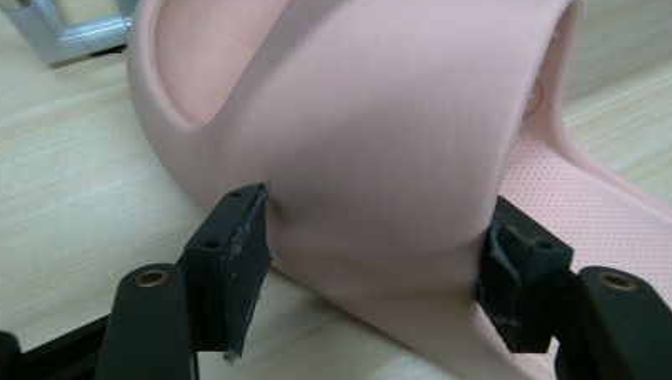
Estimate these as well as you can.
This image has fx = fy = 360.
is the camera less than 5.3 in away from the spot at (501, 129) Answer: yes
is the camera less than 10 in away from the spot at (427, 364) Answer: yes
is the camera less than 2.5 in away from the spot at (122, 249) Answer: no
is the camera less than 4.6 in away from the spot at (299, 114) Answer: yes
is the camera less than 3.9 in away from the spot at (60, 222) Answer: no
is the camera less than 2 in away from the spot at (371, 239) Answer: no
